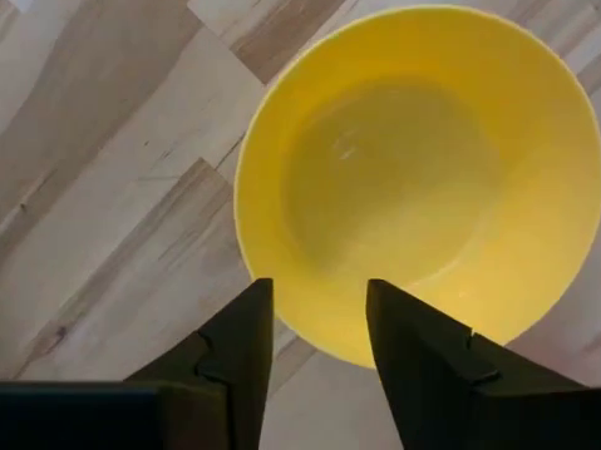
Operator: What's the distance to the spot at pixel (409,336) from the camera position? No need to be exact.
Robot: 0.08 m
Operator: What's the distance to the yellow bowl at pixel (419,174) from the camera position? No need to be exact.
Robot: 0.18 m
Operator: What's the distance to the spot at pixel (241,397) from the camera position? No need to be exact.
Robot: 0.07 m
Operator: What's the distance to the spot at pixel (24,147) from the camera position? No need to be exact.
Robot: 0.17 m
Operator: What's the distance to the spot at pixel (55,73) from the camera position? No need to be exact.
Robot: 0.17 m
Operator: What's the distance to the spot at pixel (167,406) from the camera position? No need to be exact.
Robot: 0.03 m
